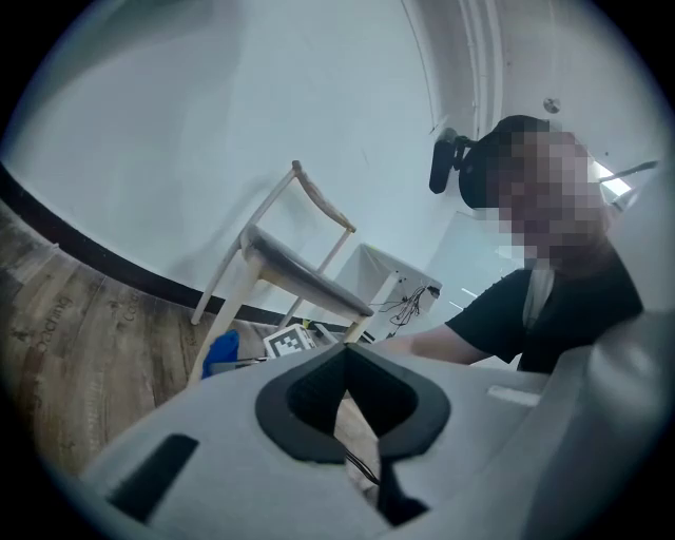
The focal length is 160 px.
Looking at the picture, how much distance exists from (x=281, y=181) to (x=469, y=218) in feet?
8.888

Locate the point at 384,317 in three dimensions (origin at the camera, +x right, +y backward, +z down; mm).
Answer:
(434, -1535, 501)

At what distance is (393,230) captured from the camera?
1424mm

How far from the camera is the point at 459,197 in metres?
2.188

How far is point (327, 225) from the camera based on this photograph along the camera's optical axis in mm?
841

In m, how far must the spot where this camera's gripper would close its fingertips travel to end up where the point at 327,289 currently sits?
0.208

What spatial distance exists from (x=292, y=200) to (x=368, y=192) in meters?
0.535

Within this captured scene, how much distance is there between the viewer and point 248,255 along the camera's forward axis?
25.2 centimetres

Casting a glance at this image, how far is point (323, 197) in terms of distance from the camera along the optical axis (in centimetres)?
64.0

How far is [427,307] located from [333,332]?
85.3cm

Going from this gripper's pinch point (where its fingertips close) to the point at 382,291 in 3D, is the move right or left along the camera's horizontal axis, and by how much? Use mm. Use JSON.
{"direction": "right", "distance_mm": 269}

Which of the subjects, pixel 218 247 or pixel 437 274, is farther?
pixel 437 274

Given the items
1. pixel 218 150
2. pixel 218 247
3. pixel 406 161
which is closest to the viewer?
pixel 218 150

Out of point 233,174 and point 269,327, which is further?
point 269,327

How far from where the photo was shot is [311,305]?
105.2cm

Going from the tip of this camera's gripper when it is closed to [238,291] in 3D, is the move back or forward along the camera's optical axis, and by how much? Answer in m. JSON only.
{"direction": "forward", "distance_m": 0.124}

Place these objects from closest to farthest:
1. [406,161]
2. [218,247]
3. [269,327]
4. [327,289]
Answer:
[327,289]
[218,247]
[269,327]
[406,161]

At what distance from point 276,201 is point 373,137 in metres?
0.706

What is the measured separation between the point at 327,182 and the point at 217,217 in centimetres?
50.5

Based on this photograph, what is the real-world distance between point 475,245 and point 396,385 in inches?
102.71

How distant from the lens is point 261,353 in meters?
0.574

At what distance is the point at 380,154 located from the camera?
0.875 meters

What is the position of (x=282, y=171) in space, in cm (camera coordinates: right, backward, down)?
(-23.2, -54.4, -38.1)

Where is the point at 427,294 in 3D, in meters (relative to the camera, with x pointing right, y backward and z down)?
(0.609, -1.036, 0.186)

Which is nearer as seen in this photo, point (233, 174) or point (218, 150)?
point (218, 150)

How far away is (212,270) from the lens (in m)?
0.508

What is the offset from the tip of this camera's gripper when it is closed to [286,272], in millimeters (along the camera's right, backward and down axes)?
(-100, -148, -46)
